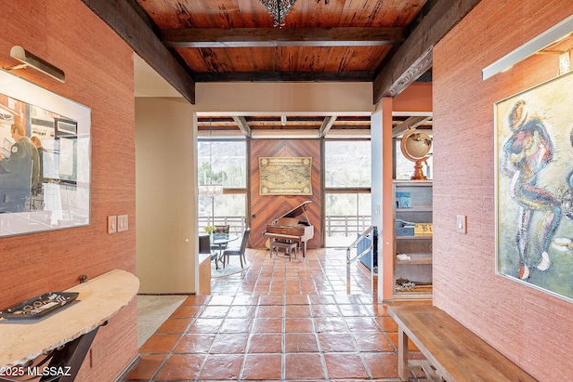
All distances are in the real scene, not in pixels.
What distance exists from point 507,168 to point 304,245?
17.3 ft

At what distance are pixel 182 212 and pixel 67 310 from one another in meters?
2.67

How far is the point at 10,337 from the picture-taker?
1.03m

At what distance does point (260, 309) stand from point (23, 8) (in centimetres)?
332

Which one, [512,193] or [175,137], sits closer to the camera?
[512,193]

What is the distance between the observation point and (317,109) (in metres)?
3.86

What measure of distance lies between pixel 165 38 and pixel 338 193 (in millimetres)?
6119

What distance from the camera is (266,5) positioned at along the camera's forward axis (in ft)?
6.58

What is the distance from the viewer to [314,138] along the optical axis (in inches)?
305

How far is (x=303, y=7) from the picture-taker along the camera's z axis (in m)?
2.39

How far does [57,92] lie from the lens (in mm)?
1530

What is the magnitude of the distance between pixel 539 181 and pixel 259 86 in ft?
11.0

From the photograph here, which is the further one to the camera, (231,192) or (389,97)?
(231,192)

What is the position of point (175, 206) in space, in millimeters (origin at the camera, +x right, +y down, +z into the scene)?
(-1623, 229, 3891)

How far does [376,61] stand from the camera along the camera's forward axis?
3490mm

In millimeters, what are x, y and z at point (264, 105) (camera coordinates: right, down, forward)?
(-323, -1230, 3848)

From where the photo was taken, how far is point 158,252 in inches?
153

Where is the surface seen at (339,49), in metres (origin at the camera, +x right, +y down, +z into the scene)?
(0.62, -1.67, 3.16)

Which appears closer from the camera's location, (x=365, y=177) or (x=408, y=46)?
(x=408, y=46)

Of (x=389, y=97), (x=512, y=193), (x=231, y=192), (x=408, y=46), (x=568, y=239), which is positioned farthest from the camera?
(x=231, y=192)

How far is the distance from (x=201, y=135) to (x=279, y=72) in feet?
14.3

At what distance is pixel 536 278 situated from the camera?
1289mm

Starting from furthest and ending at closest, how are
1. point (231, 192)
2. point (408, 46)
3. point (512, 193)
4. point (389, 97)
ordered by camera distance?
point (231, 192), point (389, 97), point (408, 46), point (512, 193)
